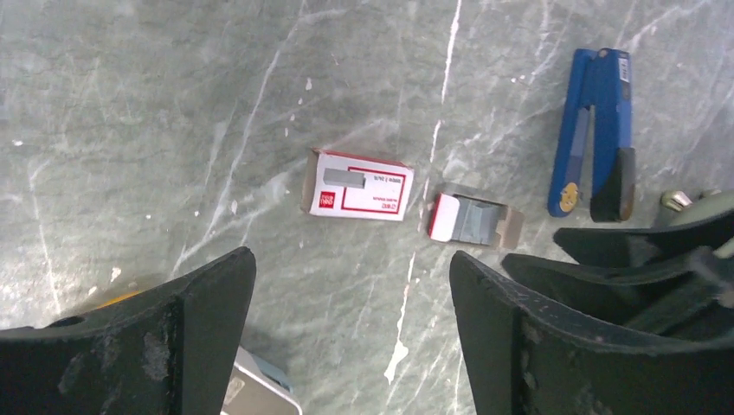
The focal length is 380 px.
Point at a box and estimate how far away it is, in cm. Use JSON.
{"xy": [355, 185], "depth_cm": 23.0}
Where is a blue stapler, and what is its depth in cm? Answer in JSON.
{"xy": [600, 82], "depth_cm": 31.3}
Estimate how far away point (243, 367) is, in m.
0.206
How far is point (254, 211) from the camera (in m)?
0.219
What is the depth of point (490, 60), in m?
0.281
